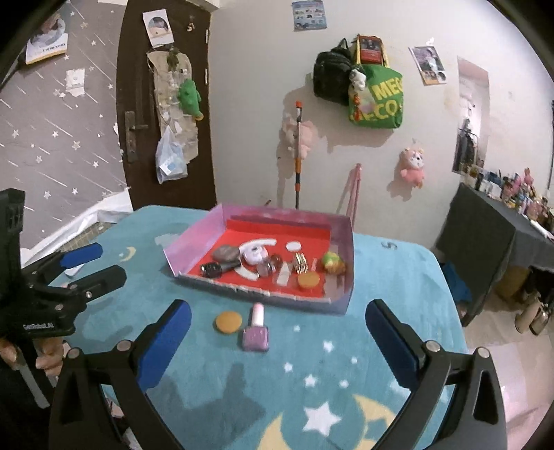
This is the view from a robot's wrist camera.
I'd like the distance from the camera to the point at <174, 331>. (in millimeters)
about 85 millimeters
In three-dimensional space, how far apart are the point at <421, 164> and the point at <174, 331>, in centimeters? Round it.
about 140 centimeters
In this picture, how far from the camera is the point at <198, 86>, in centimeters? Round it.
about 110 centimeters
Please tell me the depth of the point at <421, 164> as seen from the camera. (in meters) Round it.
about 1.01 meters
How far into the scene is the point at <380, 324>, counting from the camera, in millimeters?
about 87 millimeters
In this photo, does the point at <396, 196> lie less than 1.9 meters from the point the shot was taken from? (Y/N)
Y
